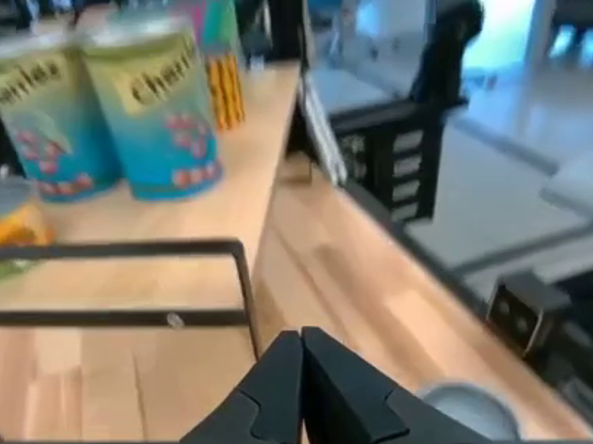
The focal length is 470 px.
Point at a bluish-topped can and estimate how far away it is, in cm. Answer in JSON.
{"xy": [143, 63], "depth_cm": 25.0}
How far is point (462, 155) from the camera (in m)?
2.31
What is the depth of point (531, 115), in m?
2.58
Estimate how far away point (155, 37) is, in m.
0.25
